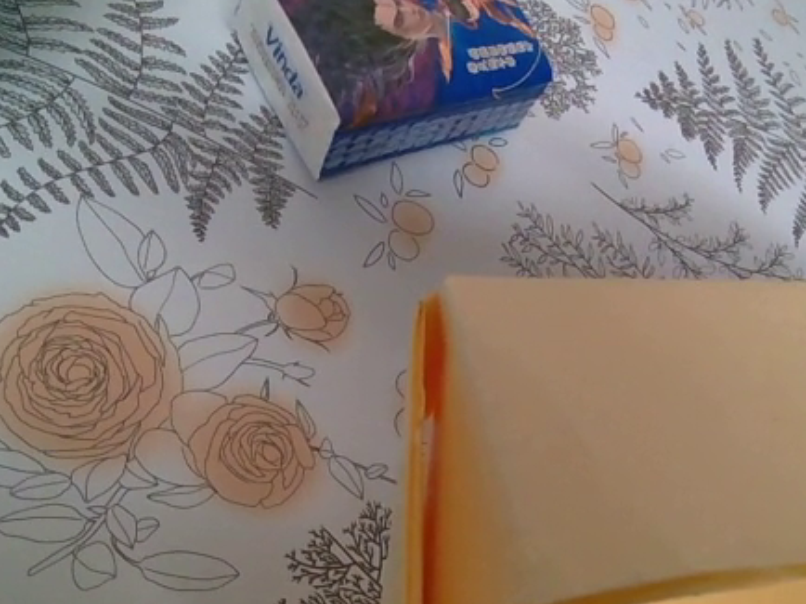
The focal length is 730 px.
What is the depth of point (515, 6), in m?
0.207
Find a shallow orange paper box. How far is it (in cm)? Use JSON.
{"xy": [728, 474], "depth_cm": 5.4}
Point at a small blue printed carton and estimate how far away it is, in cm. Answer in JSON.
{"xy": [379, 56], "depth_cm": 18.1}
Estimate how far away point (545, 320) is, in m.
0.067
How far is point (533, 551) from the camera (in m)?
0.050
